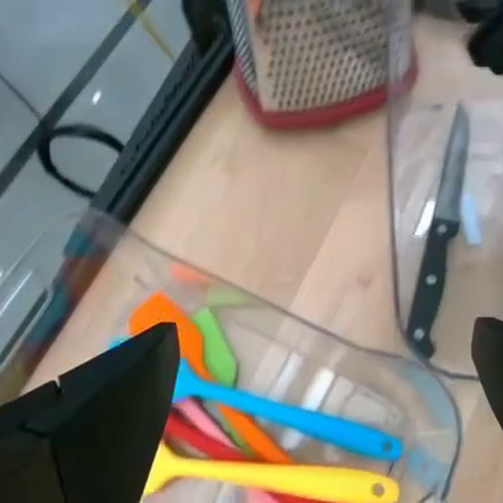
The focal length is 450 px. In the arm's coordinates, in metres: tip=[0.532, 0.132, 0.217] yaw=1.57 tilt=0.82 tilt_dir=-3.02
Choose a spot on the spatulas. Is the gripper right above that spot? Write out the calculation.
Spatulas: pixel (273, 414)
Where the gripper would land: (339, 425)
Error right in the picture ≈ -0.042 m
Error up in the picture ≈ 0.008 m
Picture right, in the arm's axes = (cos(yaw), sin(yaw)) = (cos(1.57), sin(1.57)) = (0.001, 1.000)
Picture up, in the arm's axes = (-sin(yaw), cos(yaw)) = (-1.000, 0.001)
Move = error right × picture right + error up × picture up = -0.042 × (0.001, 1.000) + 0.008 × (-1.000, 0.001) = (-0.008, -0.042) m
New position = tip + move = (0.532, 0.132) + (-0.008, -0.042) = (0.524, 0.090) m
Distance to move = √((-0.008)² + (-0.042)²) = 0.043 m
Lined up (within 0.02 m)? 0.043 ≥ 0.02, so no
